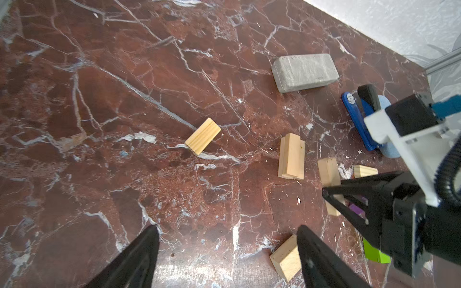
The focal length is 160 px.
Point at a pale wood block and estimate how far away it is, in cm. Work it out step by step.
Location: (200, 138)
Opposite edges: (190, 149), (215, 123)
Size in the image = sqrt((215 - 190)^2 + (149 - 123)^2) = 36 px
Physical size: about 6.0 cm
Distance from the camera = focal length * physical size / size in the image = 160 * 6.0 / 36 = 26.7 cm
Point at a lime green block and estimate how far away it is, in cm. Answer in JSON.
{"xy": [373, 254], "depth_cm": 32.3}
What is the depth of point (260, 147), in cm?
31.8
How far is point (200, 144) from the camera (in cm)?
26.8
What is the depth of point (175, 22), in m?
0.320
